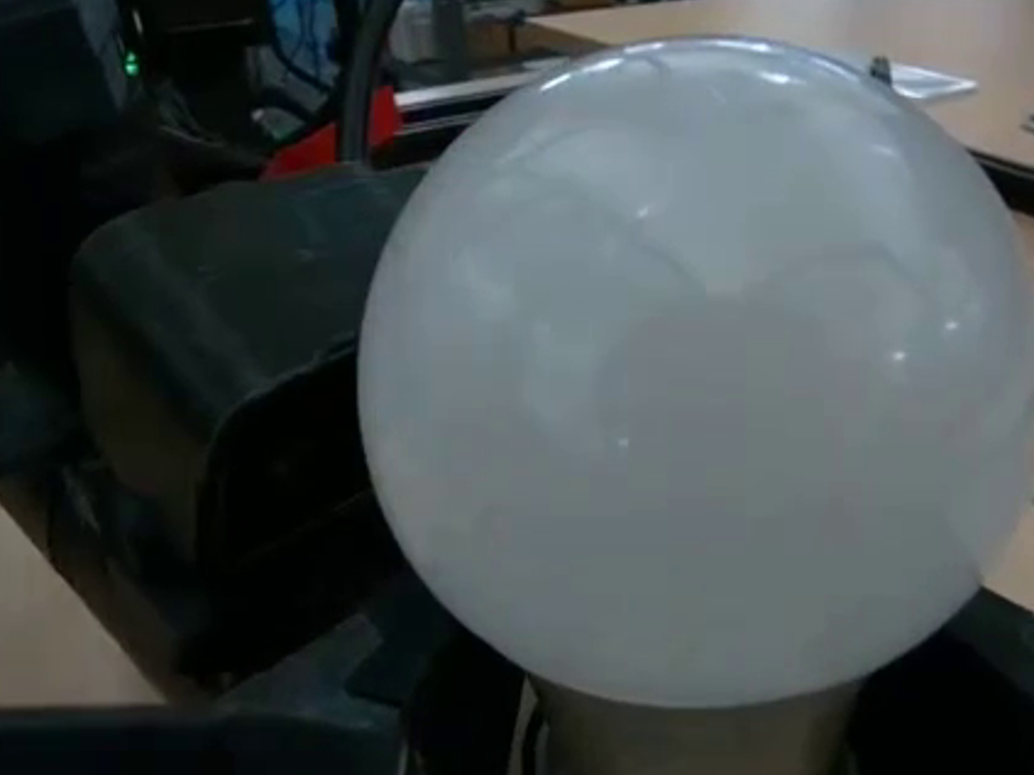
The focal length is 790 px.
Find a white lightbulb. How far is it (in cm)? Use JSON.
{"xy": [700, 363], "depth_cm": 5.8}
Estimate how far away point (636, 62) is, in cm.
6.8
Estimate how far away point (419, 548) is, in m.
0.067
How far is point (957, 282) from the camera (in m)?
0.061
